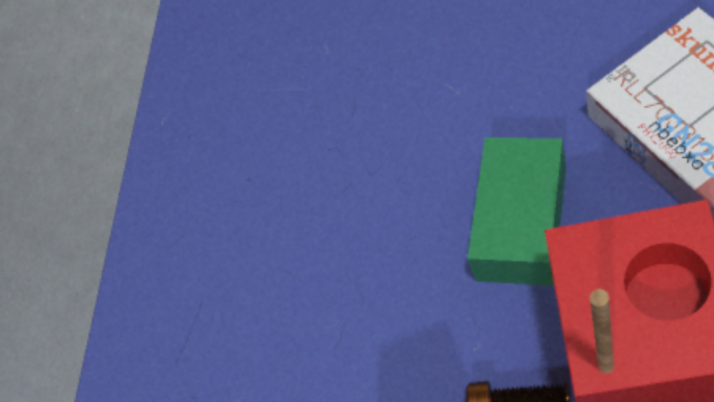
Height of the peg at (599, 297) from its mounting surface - 6.6 cm
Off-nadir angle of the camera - 33 deg
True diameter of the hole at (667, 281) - 3.2 cm
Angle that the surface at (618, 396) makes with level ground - 89 deg
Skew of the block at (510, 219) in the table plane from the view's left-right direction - 79 deg
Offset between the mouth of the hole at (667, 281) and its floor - 1.9 cm
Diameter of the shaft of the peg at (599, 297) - 0.6 cm
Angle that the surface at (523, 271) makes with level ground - 90 deg
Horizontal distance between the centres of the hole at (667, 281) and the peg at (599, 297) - 4.1 cm
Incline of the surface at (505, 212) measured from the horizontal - 0 deg
